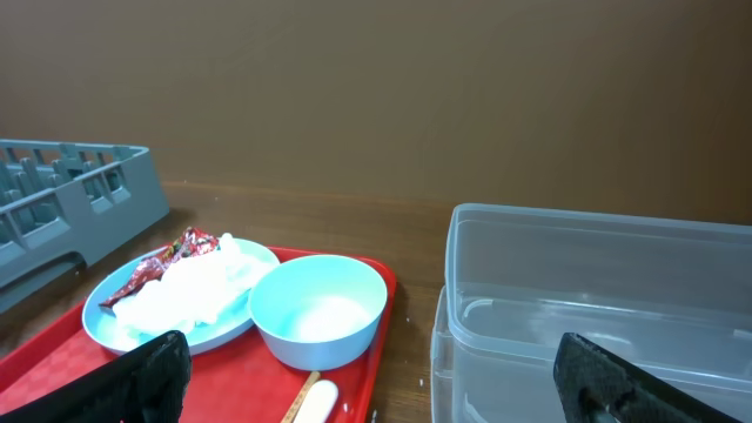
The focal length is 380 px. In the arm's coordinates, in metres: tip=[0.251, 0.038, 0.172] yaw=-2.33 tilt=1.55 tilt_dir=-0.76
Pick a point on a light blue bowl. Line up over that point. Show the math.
Light blue bowl: pixel (317, 301)
Where the gripper would land: below the picture
Gap right in the picture ≈ -0.056 m
Gap up in the picture ≈ 0.236 m
Picture right, in the arm's axes = (cos(yaw), sin(yaw)) = (cos(-2.33), sin(-2.33)) = (-0.688, -0.725)
Picture up, in the arm's axes = (-sin(yaw), cos(yaw)) = (0.725, -0.688)
Move = gap right × picture right + gap up × picture up = -0.056 × (-0.688, -0.725) + 0.236 × (0.725, -0.688) = (0.210, -0.122) m
New position = tip + move = (0.251, 0.038) + (0.210, -0.122) = (0.461, -0.084) m
Distance to move = √(0.210² + (-0.122)²) = 0.243 m
Lined up before the move (within 0.02 m)? 0.243 ≥ 0.02, so no
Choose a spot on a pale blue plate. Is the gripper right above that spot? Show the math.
Pale blue plate: pixel (207, 336)
Where the gripper would land: below the picture
Gap right in the picture ≈ -0.149 m
Gap up in the picture ≈ 0.188 m
Picture right, in the arm's axes = (cos(yaw), sin(yaw)) = (cos(-2.33), sin(-2.33)) = (-0.688, -0.725)
Picture up, in the arm's axes = (-sin(yaw), cos(yaw)) = (0.725, -0.688)
Move = gap right × picture right + gap up × picture up = -0.149 × (-0.688, -0.725) + 0.188 × (0.725, -0.688) = (0.239, -0.021) m
New position = tip + move = (0.251, 0.038) + (0.239, -0.021) = (0.490, 0.017) m
Distance to move = √(0.239² + (-0.021)²) = 0.240 m
Lined up (within 0.02 m)? 0.240 ≥ 0.02, so no
